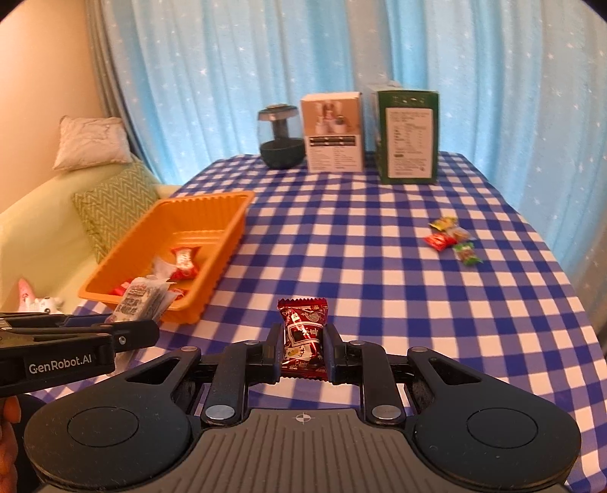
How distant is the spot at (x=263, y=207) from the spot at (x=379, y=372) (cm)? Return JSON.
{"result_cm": 51.3}
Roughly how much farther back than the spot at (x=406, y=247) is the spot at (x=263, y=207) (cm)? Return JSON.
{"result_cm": 14.8}
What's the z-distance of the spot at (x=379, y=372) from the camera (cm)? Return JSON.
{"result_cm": 7.5}
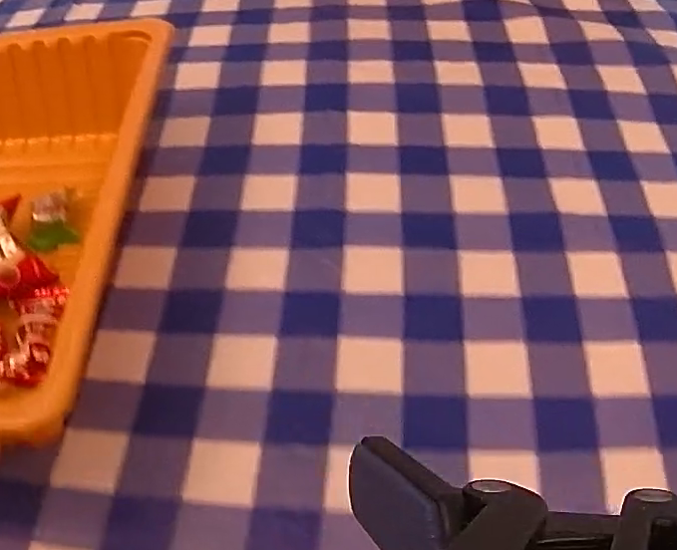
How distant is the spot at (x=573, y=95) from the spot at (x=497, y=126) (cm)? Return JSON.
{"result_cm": 6.4}
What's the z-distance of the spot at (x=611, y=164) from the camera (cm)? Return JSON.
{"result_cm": 40.9}
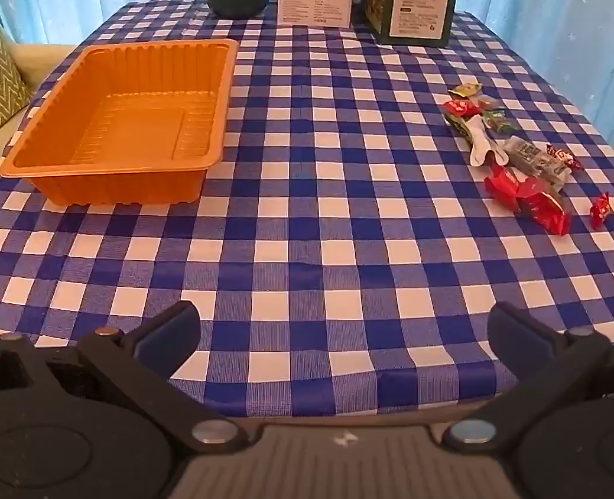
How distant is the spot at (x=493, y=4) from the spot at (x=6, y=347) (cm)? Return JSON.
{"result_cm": 113.4}
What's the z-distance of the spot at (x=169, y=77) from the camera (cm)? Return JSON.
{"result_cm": 53.1}
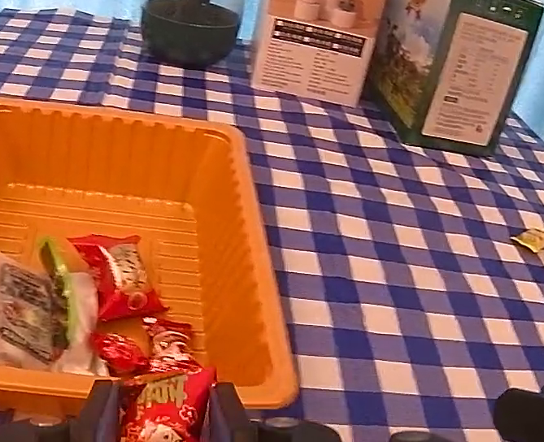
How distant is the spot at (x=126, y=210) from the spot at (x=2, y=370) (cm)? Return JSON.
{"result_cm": 23.4}
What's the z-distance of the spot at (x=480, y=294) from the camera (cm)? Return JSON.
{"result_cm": 50.0}
